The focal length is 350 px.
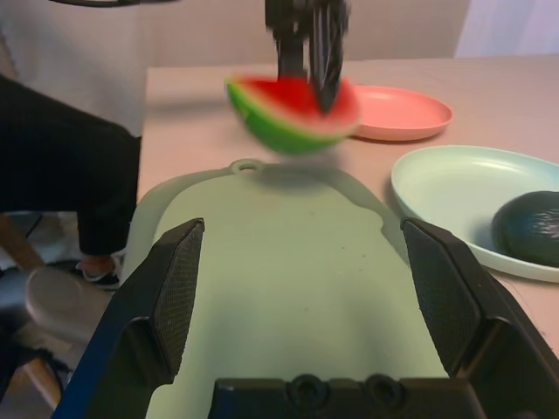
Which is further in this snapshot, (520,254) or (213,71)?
(213,71)

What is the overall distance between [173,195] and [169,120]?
180mm

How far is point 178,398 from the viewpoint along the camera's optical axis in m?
0.15

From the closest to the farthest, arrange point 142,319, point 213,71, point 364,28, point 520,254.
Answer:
point 142,319 → point 520,254 → point 213,71 → point 364,28

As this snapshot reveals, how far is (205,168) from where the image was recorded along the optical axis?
13.01 inches

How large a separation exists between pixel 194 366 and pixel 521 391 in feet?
0.45

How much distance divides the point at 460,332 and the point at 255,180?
0.24 metres

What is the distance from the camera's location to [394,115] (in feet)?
1.50

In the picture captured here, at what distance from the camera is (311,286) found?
21.2 cm

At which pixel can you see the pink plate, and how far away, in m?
(397, 114), 0.461 m

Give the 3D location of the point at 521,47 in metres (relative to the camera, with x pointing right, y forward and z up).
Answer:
(0.727, 1.001, 0.476)

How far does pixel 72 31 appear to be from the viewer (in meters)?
0.78

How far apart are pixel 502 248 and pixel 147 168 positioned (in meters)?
0.30

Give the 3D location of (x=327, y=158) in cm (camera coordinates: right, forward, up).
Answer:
(5.4, 35.7, 5.3)

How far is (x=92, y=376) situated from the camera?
6.5 centimetres

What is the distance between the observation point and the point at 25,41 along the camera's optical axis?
0.77 metres

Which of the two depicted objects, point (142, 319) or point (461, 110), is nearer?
point (142, 319)

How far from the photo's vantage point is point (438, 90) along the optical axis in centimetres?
56.7
